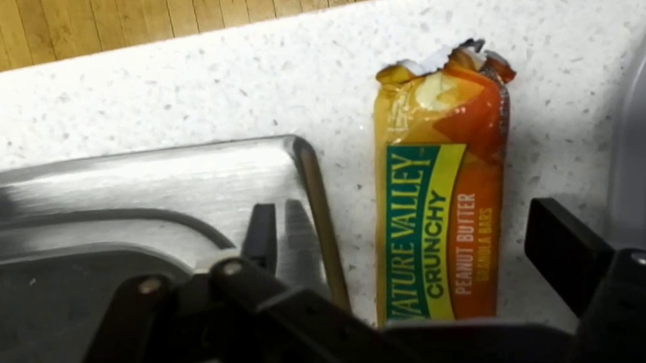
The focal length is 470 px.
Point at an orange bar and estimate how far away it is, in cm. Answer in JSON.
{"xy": [443, 203], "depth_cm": 15.0}
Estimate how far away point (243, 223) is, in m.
0.185
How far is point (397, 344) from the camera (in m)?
0.080
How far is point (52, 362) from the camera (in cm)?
35.8
